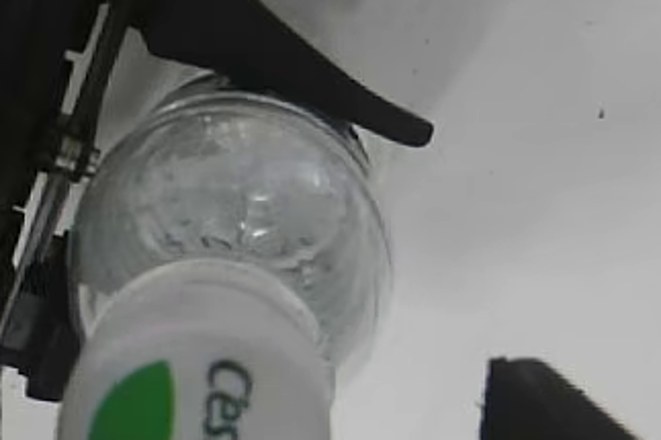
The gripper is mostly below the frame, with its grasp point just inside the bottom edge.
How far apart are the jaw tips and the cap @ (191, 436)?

12 millimeters

